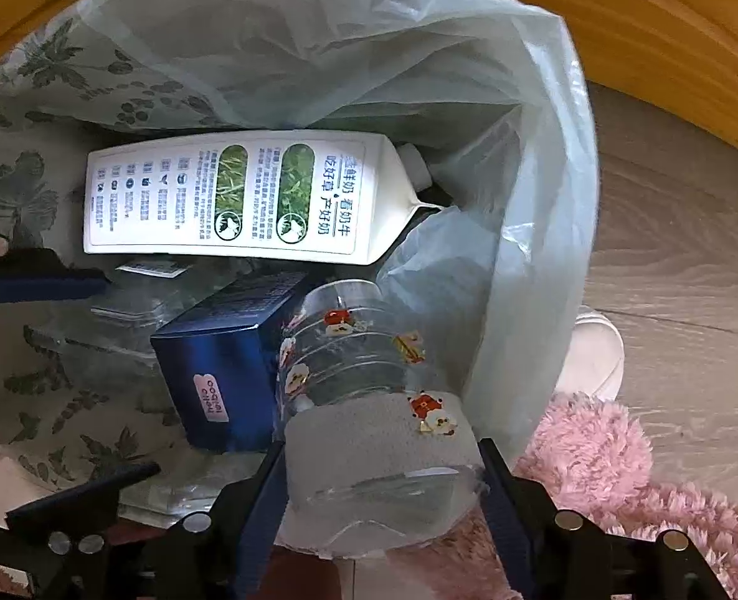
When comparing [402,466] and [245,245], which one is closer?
[402,466]

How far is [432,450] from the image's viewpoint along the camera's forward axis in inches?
3.59

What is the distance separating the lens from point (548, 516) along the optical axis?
0.068 m

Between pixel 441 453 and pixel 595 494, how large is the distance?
0.136m

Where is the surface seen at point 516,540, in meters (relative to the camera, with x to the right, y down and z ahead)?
(0.032, 0.051, 0.067)

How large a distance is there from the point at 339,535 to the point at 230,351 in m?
0.082

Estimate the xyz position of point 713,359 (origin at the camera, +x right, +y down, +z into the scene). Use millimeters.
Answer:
(400, 52, 309)

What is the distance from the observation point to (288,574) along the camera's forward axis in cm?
25.4

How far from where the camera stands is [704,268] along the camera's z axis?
0.293 meters

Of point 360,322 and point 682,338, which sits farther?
point 682,338

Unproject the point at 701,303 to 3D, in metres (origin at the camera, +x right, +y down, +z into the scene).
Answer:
(0.353, -0.011, 0.297)

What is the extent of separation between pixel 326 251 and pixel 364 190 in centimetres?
3.5

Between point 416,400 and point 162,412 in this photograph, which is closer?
point 416,400

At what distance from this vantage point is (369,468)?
8.9 centimetres

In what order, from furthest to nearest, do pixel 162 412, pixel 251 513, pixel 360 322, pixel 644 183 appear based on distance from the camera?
pixel 644 183 > pixel 162 412 > pixel 360 322 > pixel 251 513

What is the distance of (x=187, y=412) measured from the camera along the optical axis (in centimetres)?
15.5

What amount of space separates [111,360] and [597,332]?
369mm

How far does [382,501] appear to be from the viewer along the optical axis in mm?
91

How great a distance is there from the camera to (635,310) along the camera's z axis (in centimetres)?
30.7

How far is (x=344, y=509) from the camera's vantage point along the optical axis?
91mm

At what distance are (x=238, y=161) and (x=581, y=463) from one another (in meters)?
0.239

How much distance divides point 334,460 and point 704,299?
0.423 m

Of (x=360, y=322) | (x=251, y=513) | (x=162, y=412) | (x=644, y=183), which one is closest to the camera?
(x=251, y=513)
